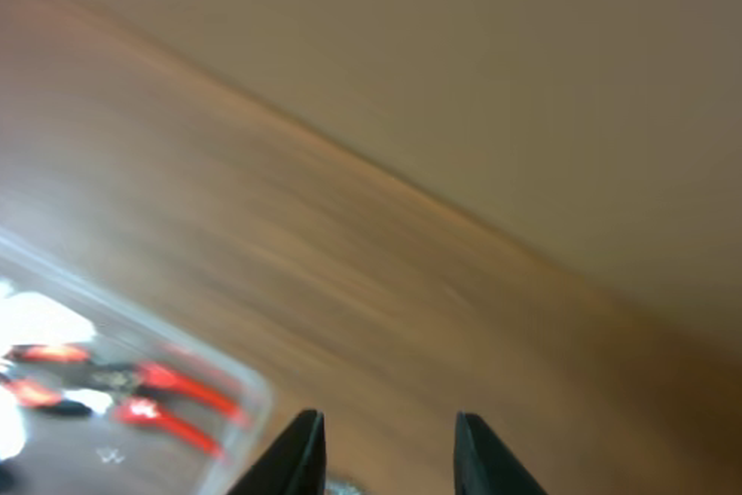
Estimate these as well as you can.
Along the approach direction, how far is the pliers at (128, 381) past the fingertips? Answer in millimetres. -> The pliers at (128, 381): 261 millimetres.
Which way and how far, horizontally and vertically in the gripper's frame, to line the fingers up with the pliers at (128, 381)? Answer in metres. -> It's 0.229 metres left and 0.202 metres down in the gripper's frame.
